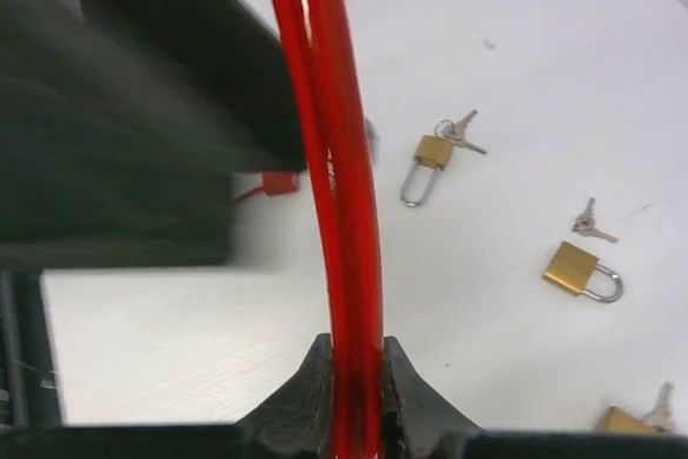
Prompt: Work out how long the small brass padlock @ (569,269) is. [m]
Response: I make the small brass padlock @ (569,269) about 0.06 m.

